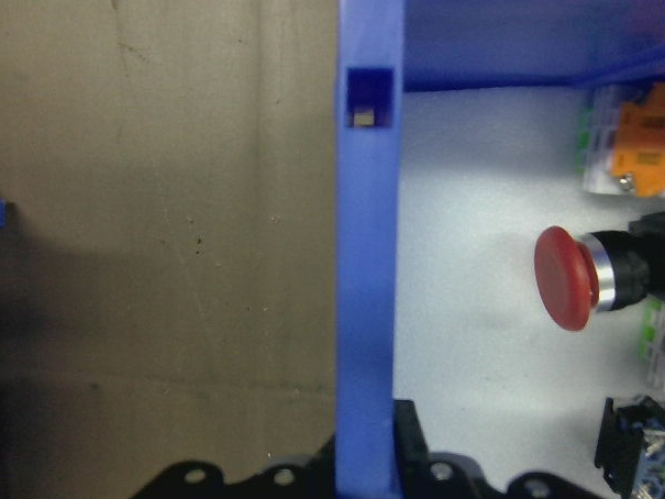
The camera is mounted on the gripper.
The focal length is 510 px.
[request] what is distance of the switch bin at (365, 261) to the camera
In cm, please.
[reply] Around 9.8cm.
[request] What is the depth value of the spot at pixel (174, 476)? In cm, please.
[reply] Around 11.1cm.
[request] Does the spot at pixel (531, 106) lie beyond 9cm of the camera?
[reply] Yes.
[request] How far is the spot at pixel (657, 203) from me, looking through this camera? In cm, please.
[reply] Around 21.8cm.
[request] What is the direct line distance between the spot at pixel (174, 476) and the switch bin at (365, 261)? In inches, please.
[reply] Around 2.5in.
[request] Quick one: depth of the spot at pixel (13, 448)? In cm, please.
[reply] Around 28.6cm.
